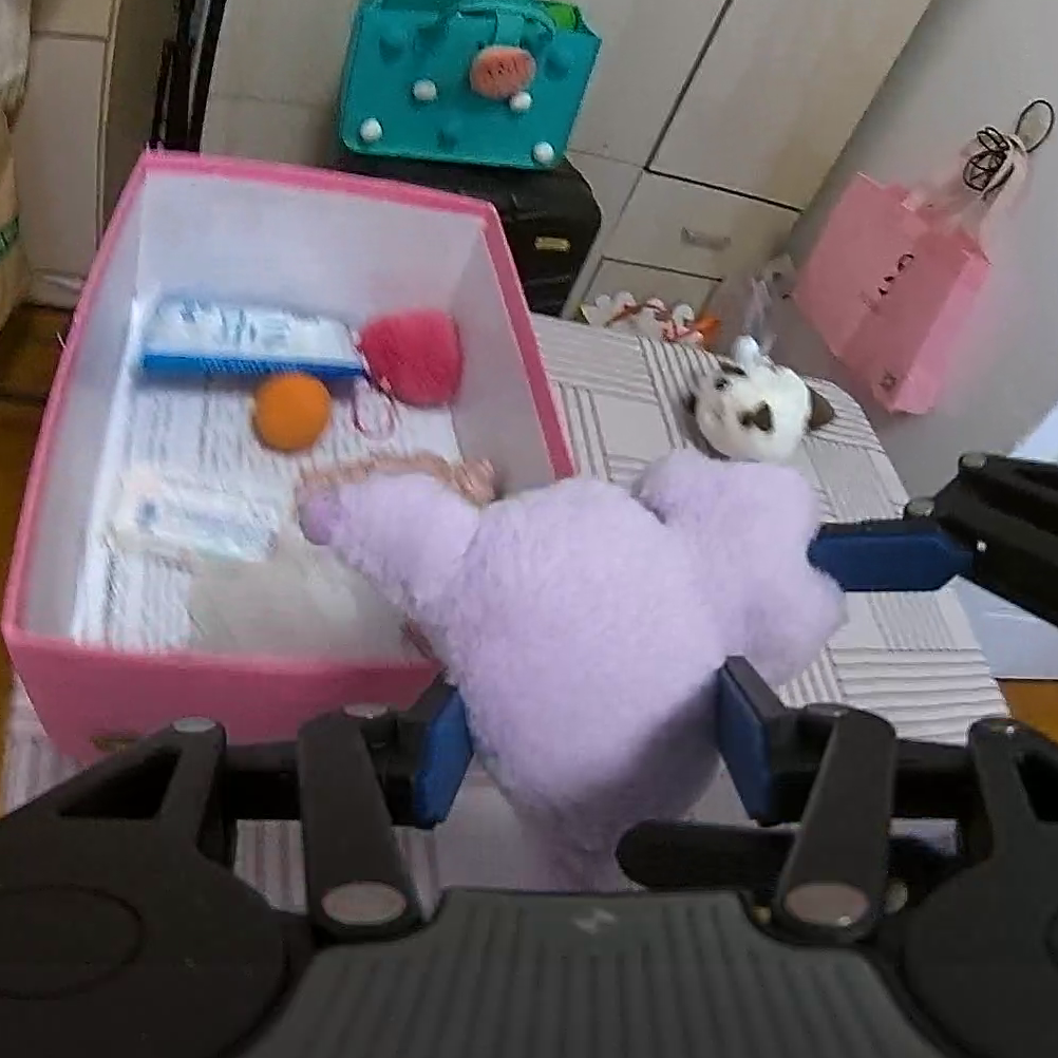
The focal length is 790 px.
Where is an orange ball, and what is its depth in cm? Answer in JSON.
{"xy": [290, 411], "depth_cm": 37.7}
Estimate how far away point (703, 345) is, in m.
1.449
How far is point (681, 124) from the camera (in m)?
1.170
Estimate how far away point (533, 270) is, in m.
1.046
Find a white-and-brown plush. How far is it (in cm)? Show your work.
Location: (754, 407)
Endpoints: (708, 374), (798, 449)
Span in the image = sqrt((798 - 708)^2 + (449 - 374)^2) = 117 px
True span ≈ 8.0 cm
Depth = focal length * true span / span in the image = 790 * 8.0 / 117 = 54.0 cm
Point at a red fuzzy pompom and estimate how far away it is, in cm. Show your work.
Location: (413, 354)
Endpoints: (408, 309), (416, 407)
Span in the image = sqrt((416 - 408)^2 + (407 - 309)^2) = 98 px
True span ≈ 5.8 cm
Depth = focal length * true span / span in the image = 790 * 5.8 / 98 = 46.8 cm
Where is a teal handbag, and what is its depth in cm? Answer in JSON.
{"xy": [470, 83], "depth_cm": 85.0}
